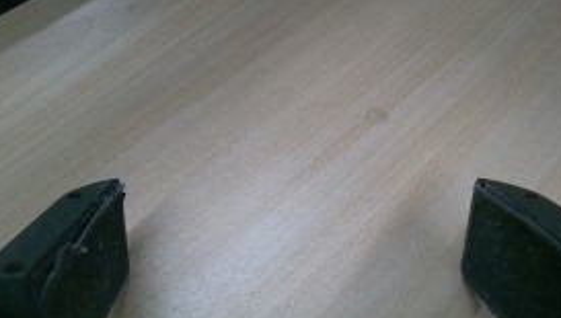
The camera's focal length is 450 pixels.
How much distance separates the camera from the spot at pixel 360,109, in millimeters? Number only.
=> 127
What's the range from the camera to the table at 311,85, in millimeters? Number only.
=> 131
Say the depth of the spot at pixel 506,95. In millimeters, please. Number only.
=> 133
